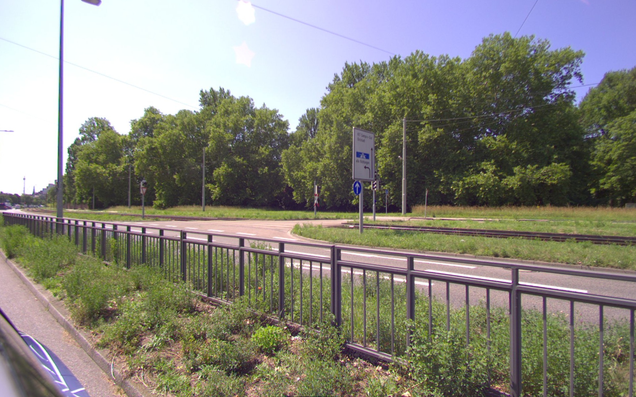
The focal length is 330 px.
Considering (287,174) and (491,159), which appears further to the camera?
(287,174)

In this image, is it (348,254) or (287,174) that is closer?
(348,254)

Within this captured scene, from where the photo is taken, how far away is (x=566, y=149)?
1538 inches

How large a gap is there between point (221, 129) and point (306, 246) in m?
63.9

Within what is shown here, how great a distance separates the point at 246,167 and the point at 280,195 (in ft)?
39.3

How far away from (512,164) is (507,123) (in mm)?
5056

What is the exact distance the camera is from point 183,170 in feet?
224

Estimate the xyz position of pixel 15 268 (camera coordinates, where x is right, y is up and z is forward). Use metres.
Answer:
(-6.56, -1.52, 7.28)

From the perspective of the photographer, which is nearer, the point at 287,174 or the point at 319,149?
the point at 287,174

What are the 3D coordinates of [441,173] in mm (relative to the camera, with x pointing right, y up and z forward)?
(15902, 2907, 40842)

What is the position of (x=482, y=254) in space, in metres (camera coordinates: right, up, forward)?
(4.98, -1.62, 9.72)

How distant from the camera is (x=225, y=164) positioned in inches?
2458

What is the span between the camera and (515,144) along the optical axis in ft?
126

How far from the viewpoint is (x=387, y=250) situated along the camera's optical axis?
11.6m

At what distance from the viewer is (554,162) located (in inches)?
1536

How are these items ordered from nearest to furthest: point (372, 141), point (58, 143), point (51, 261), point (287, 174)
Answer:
point (51, 261)
point (58, 143)
point (372, 141)
point (287, 174)

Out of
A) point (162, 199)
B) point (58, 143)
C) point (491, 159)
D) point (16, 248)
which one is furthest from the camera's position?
point (162, 199)

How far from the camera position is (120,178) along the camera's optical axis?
7858 cm

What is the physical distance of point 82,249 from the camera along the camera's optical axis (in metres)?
8.04

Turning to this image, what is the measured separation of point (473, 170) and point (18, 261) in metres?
42.3

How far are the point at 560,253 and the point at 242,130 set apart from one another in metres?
66.4

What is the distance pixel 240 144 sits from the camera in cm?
6624

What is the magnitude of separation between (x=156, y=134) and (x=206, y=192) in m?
20.6
